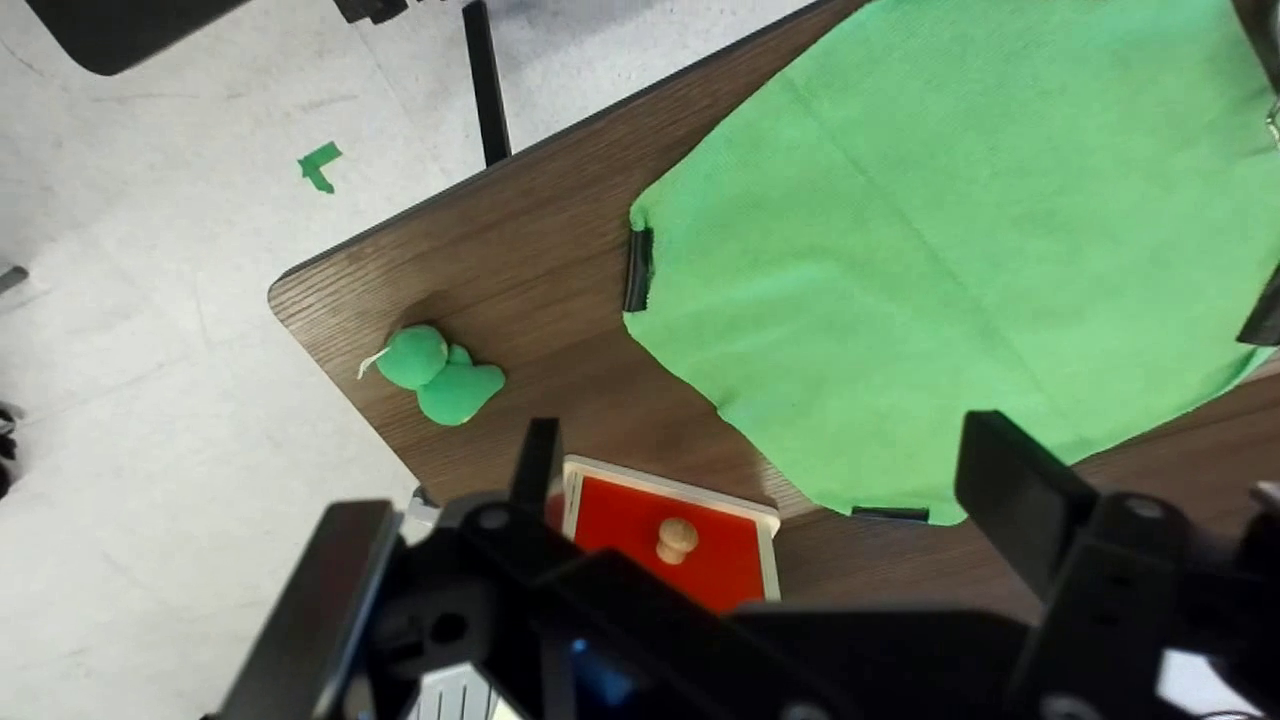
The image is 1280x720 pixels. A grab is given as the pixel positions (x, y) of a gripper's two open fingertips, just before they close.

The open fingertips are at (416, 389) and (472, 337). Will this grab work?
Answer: Yes

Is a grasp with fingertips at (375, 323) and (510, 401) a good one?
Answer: Yes

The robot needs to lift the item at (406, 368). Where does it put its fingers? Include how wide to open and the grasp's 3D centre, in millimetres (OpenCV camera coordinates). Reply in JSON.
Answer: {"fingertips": [[384, 307], [496, 410]], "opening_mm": 88, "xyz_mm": [-115, -1, 424]}

